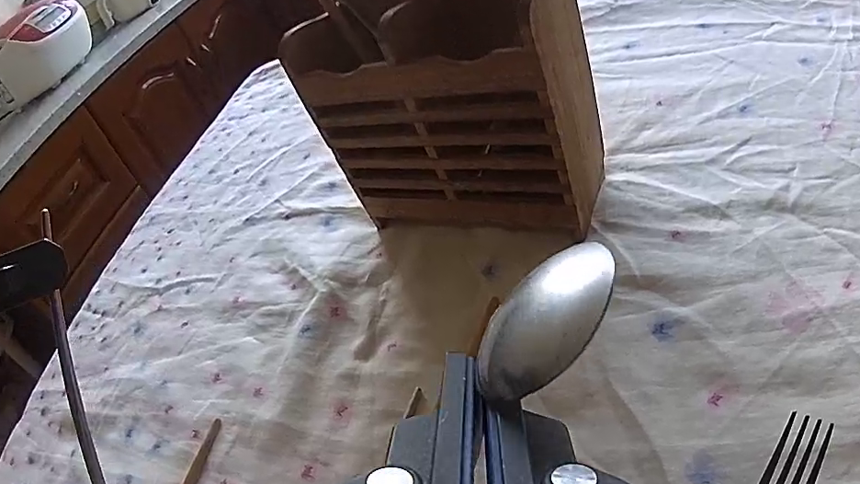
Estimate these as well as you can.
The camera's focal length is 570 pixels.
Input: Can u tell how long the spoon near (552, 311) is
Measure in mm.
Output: 37 millimetres
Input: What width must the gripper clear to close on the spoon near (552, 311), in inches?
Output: 0.7 inches
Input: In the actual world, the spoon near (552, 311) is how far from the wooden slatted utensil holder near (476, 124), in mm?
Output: 189 millimetres
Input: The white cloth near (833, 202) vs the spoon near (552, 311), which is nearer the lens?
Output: the spoon
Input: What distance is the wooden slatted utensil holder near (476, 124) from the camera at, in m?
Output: 0.278 metres
